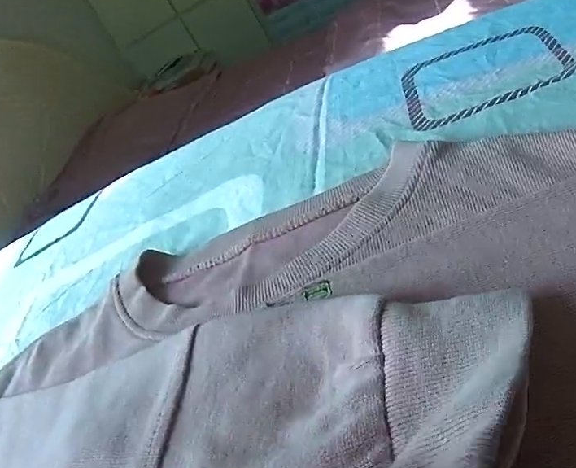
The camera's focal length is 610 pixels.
Prompt: how far is it the spot at pixel (421,26) to the ribbed cuff at (464,380)
No need to be exact. Don't use digits.
Response: one hundred twenty-five centimetres

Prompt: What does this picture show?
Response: A pinkish-grey sweatshirt with a sleeve folded across it lies on a light blue patterned cloth, with a dim tiled wall behind.

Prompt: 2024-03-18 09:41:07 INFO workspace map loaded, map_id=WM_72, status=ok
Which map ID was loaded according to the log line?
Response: WM_72

Prompt: what depth is the spot at pixel (350,400) at
No need to be exact. Don't use digits.
Response: twenty centimetres

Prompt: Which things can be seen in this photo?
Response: A sweatshirt, patterned fabric, a tiled wall

Prompt: Could you figure out which of the spot at pixel (269,61) and the ribbed cuff at (464,380) is farther away?
Response: the spot at pixel (269,61)

